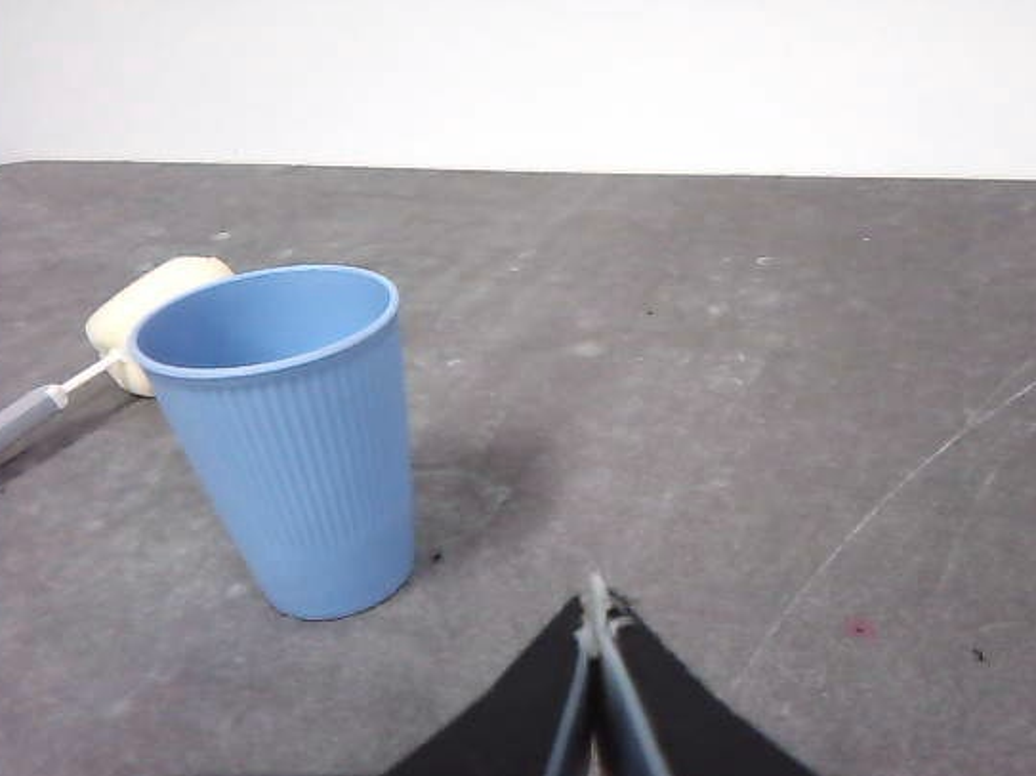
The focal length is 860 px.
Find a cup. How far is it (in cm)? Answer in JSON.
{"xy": [296, 445], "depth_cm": 26.3}
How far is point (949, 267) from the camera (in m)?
0.535
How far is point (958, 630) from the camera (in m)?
0.285
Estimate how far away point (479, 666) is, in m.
0.287
